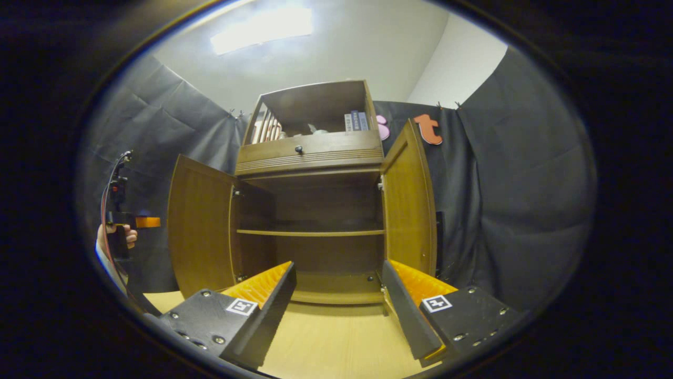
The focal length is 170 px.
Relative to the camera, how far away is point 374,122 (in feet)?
2.07

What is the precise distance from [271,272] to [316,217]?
0.75 metres

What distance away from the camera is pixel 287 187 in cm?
76.9

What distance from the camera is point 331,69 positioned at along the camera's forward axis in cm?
165.3

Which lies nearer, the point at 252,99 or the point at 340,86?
the point at 340,86

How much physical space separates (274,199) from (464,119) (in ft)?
5.06

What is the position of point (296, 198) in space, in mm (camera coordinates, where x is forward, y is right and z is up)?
(880, -218, -28)

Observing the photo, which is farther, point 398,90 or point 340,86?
point 398,90

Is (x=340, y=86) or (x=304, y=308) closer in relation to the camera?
(x=304, y=308)

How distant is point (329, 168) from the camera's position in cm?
56.5

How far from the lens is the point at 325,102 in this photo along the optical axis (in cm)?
89.1

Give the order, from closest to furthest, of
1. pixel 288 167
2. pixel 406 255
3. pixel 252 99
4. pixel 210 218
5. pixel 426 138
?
pixel 406 255 < pixel 210 218 < pixel 288 167 < pixel 426 138 < pixel 252 99

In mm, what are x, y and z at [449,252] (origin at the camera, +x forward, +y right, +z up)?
(798, 680, -405)

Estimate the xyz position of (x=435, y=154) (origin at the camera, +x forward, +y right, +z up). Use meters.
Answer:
(0.967, 0.663, 0.299)

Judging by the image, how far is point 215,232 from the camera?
438 millimetres

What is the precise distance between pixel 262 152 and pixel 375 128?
1.511 ft

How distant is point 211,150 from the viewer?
81.1 centimetres

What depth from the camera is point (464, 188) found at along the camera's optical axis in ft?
2.79

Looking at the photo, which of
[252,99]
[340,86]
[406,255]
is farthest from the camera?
[252,99]

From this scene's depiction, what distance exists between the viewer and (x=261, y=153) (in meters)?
0.58

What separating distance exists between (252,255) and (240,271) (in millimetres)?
110

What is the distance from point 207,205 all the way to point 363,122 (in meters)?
0.84

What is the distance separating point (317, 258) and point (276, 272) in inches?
30.25
